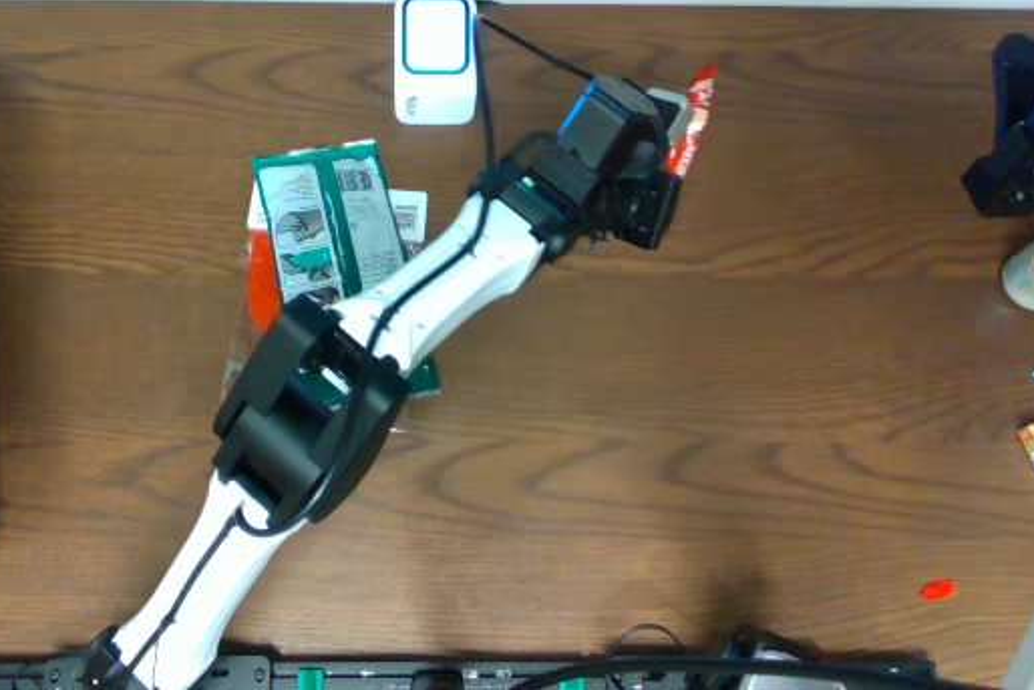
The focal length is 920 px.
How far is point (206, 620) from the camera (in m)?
0.637
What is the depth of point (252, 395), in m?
0.563
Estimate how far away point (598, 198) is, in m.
0.744
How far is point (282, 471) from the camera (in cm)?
56.6
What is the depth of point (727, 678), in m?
0.711
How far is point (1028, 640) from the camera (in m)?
0.403
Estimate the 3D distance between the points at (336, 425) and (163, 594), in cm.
20.8
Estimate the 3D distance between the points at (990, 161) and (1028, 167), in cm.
2.6
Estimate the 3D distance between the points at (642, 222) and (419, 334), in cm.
31.4
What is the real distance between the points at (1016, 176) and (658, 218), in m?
0.339
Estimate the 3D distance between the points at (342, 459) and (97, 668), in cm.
29.3
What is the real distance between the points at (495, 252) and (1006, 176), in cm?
29.2
